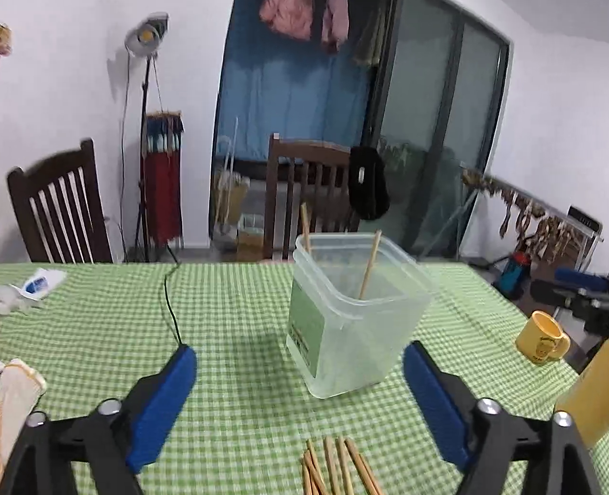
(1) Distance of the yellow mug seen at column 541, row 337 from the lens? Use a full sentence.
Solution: Seen from the camera, the yellow mug seen at column 541, row 337 lies at a depth of 445 mm.
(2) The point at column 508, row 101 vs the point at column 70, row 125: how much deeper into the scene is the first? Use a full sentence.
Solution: How much farther the point at column 508, row 101 is than the point at column 70, row 125 from the camera: 1166 mm.
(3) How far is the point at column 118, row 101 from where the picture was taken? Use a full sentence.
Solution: Judging by eye, the point at column 118, row 101 is 1212 mm from the camera.
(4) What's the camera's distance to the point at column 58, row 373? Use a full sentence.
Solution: From where the picture was taken, the point at column 58, row 373 is about 283 mm away.
